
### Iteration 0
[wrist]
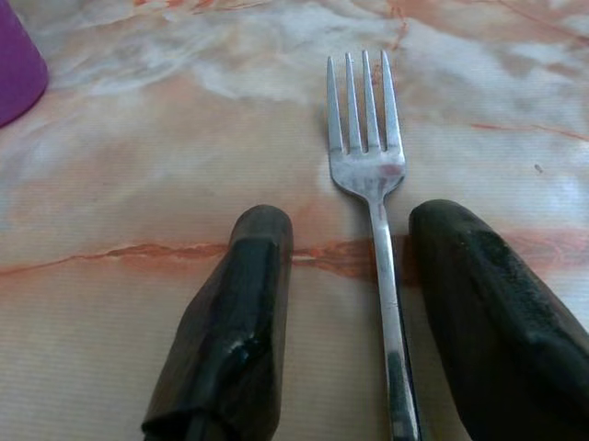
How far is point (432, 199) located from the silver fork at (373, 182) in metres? Estimated: 0.018 m.
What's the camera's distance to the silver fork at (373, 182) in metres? Approximately 0.115 m.
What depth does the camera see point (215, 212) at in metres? That's 0.119 m.
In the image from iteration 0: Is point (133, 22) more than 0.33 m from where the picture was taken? Nope

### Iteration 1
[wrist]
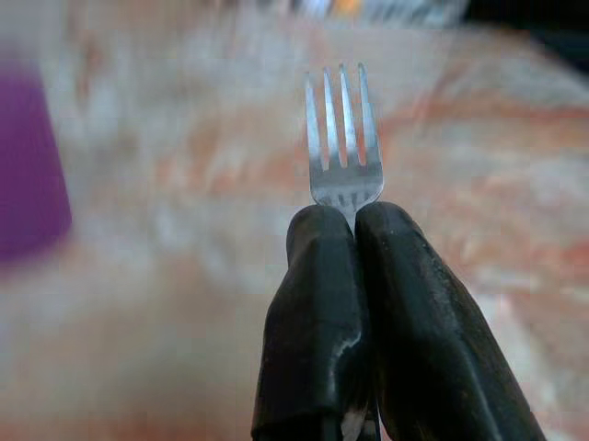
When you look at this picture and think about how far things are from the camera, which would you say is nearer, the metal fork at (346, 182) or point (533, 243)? Pretty sure it's the metal fork at (346, 182).
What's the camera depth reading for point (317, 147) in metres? About 0.126 m from the camera.
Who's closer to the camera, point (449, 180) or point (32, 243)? That would be point (32, 243).
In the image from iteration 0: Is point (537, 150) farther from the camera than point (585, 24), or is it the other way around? It's point (585, 24).
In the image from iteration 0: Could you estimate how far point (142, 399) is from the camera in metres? Roughly 0.089 m.
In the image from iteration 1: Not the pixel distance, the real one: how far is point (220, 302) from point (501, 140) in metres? Just about 0.283 m.
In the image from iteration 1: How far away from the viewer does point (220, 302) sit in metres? Close to 0.167 m.
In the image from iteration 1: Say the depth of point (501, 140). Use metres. It's about 0.320 m away.
